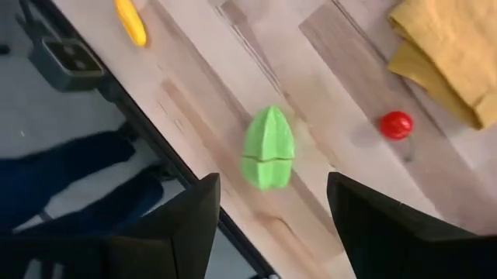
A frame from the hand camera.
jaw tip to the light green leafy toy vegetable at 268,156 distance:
114 millimetres.
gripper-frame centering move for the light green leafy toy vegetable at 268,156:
Right by 2 millimetres / down by 36 millimetres.
